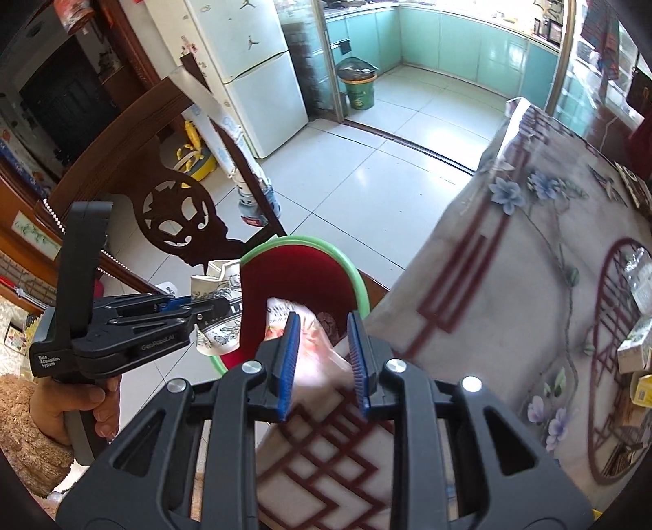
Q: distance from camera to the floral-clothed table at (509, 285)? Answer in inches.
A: about 8.6 in
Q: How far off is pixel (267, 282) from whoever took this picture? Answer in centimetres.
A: about 46.0 cm
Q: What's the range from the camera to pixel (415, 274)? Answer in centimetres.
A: about 25.8 cm
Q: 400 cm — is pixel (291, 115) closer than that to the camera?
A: yes
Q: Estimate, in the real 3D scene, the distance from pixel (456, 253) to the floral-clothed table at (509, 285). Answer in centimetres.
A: about 7.5 cm
